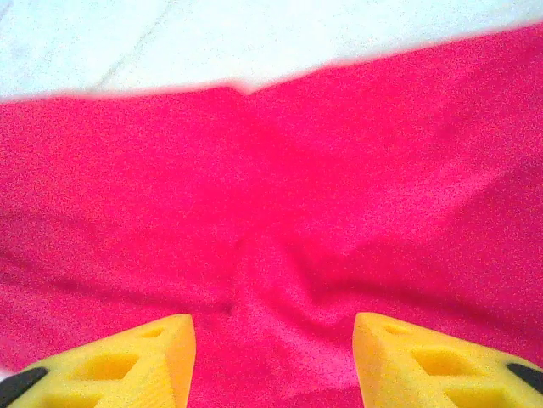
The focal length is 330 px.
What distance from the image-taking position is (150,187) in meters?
0.24

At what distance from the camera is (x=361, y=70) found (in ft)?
0.64

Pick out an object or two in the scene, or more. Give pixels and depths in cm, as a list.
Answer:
- wrinkled t-shirt (280, 187): 20.7 cm

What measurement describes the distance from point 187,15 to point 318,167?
15.4 centimetres

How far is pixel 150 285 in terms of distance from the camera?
244 mm

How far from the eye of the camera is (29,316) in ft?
0.94

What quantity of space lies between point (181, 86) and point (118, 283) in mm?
157

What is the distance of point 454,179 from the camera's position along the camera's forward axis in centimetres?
17.1

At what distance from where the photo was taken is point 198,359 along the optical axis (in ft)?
0.74

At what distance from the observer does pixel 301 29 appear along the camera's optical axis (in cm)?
21.3

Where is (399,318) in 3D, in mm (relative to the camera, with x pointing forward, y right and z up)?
(179, 71, -61)

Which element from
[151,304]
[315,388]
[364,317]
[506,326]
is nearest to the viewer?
[364,317]

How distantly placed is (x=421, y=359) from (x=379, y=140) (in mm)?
138

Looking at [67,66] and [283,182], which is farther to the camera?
[67,66]

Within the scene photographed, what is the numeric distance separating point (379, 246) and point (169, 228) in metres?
0.14

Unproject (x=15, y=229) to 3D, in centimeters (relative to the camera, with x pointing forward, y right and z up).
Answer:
(30.0, -22.9, -2.2)

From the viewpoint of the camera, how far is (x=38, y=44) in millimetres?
300
